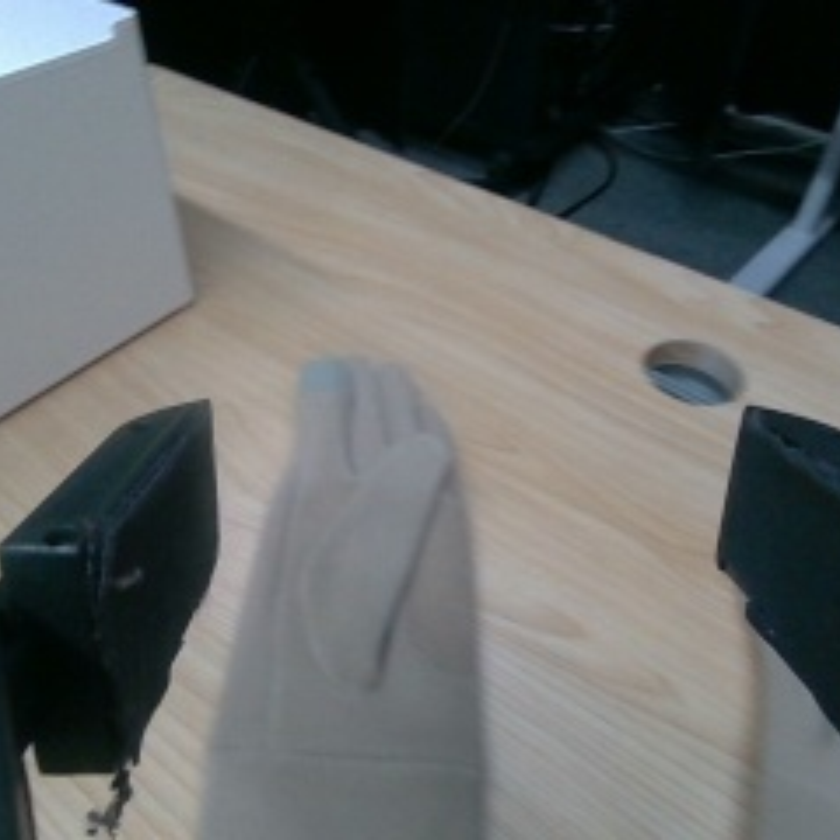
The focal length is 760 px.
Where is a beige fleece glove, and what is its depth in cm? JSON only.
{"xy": [348, 747], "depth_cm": 24.9}
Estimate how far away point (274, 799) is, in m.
0.24
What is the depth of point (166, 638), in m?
0.08
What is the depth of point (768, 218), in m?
1.66
